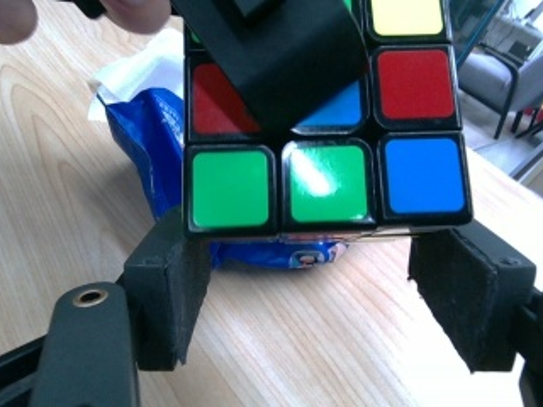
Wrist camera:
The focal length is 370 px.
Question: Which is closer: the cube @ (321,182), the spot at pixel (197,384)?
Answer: The cube @ (321,182).

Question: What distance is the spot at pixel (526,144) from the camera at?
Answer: Roughly 312.4 cm.

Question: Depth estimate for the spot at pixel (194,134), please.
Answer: Roughly 6.7 cm.

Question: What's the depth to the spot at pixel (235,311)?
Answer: Roughly 18.3 cm.

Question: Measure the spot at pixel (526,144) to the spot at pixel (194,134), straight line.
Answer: Roughly 381.6 cm.

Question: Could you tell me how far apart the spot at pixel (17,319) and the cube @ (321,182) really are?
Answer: Roughly 14.6 cm.

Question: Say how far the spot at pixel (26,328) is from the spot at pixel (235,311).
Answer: Roughly 8.7 cm.

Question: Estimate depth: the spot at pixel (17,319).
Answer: Roughly 14.8 cm.

